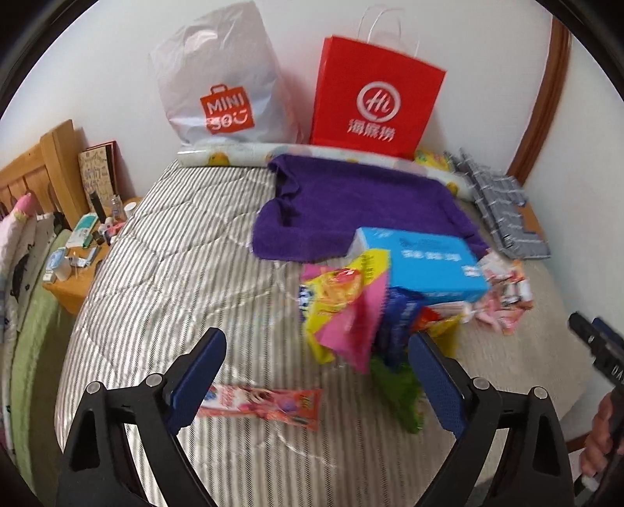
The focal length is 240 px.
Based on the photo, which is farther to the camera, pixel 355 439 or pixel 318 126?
pixel 318 126

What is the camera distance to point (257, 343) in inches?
8.25

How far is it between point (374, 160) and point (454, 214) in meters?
0.185

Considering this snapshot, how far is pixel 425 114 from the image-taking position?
381 mm

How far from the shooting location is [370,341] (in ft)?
0.543

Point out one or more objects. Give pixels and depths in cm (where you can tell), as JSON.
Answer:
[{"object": "red paper bag", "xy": [374, 101], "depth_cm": 37.5}, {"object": "purple towel", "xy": [351, 202], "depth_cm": 37.9}, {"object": "yellow-pink packet", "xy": [343, 307], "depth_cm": 18.0}, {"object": "long pink-red packet", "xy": [261, 401], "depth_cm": 15.3}, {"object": "green packet", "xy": [397, 386], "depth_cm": 16.8}, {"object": "cluttered nightstand", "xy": [85, 249]}]

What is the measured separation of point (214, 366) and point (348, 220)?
289mm

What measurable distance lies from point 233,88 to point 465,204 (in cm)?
55.3

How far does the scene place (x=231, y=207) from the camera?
0.334m

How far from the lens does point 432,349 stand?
0.089 meters

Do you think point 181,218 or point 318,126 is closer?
point 181,218

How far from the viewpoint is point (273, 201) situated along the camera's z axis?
0.285 m

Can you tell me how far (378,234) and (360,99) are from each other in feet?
1.020

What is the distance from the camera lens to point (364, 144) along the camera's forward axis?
17.62 inches

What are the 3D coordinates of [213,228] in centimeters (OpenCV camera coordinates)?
(-13.9, -5.0, 29.9)

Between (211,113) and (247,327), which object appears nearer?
(247,327)

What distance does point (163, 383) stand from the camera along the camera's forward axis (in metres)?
0.064

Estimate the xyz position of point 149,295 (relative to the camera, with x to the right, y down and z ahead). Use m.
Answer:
(-0.186, 0.033, 0.218)
